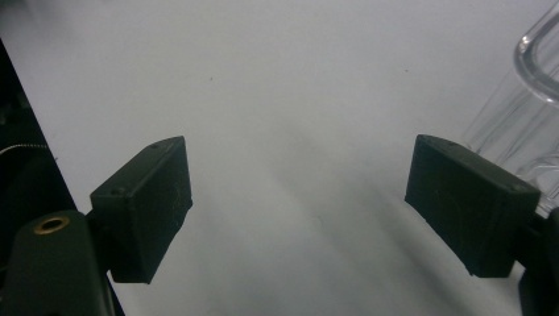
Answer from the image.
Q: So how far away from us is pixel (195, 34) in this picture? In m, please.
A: Approx. 0.20 meters.
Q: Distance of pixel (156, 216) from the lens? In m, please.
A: Approx. 0.08 meters.
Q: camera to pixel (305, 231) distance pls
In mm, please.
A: Approx. 131 millimeters.
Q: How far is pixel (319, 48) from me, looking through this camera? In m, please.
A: Approx. 0.16 meters.
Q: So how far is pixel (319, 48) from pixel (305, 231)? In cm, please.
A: Approx. 10 centimeters.
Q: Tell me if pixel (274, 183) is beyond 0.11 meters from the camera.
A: Yep.
